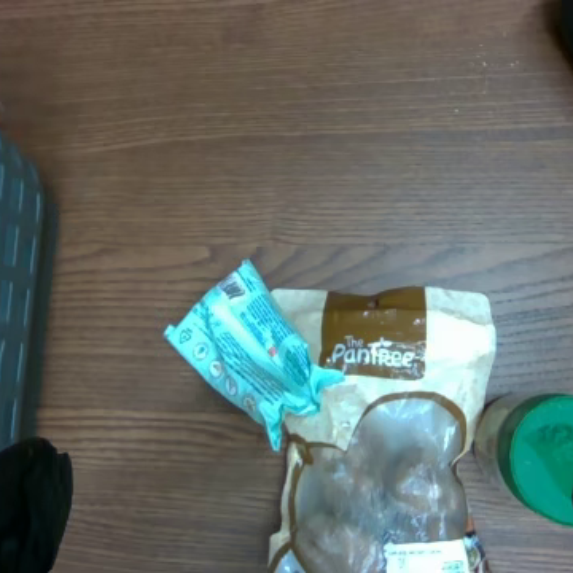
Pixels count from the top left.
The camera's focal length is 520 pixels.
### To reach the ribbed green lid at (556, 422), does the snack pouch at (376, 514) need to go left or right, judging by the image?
Right.

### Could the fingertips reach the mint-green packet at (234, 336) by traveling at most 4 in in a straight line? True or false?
False.

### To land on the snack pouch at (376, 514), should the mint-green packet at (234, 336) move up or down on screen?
Down.

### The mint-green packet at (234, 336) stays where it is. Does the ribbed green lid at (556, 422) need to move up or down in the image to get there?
Up.

